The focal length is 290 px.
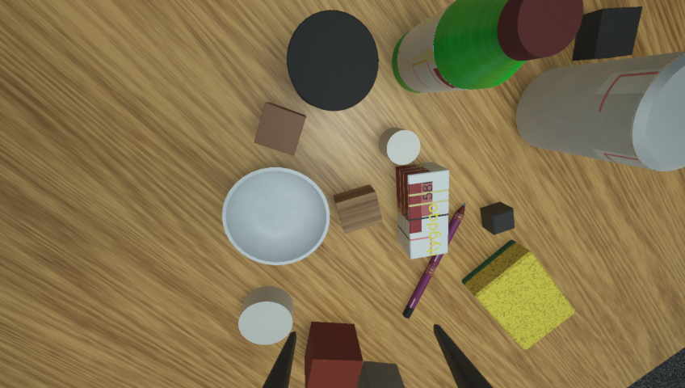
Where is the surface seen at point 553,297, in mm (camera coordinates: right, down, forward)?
(233, 113, 315)

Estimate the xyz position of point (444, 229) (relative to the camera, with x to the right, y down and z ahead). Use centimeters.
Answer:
(9.4, 3.3, 26.3)

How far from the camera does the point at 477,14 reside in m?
0.140

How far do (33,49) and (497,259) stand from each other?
0.446m

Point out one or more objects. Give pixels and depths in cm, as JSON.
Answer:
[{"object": "cap", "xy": [266, 315], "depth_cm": 27.8}, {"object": "box", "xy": [422, 208], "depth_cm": 25.4}, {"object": "cylinder", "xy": [399, 145], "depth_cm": 24.1}, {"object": "block", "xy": [358, 208], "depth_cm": 25.8}, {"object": "bowl", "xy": [275, 216], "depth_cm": 27.0}, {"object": "pen", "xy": [432, 265], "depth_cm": 30.6}]

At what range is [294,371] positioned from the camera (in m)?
0.336

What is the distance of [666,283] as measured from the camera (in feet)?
1.236

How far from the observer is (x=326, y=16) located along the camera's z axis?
0.507ft

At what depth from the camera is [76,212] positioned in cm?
24.8

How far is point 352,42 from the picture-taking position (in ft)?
0.525

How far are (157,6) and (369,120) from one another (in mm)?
183

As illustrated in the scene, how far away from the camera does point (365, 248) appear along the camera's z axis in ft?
0.979

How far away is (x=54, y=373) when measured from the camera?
29.3cm

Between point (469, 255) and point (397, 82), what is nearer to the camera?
point (397, 82)

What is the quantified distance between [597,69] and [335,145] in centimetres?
20.5

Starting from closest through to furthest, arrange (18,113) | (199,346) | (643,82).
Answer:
(643,82) < (18,113) < (199,346)

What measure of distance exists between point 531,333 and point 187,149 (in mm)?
409

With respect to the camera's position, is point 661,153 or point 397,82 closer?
point 661,153
